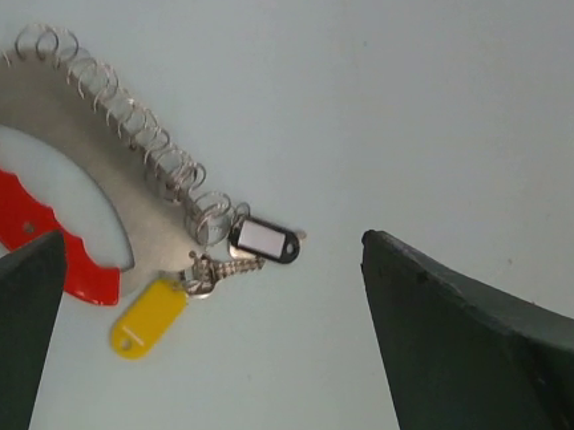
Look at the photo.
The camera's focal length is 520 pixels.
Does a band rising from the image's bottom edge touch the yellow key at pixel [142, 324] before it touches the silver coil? yes
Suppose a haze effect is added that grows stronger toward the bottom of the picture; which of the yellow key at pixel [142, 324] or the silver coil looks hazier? the yellow key
